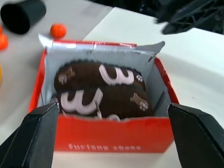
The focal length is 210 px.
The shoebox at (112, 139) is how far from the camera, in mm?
268 mm
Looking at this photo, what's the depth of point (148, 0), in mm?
1078 mm
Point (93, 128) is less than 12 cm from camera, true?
No
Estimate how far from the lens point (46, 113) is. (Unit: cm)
8.0 cm
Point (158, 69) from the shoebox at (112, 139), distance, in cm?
14.4 cm
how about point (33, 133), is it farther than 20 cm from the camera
No
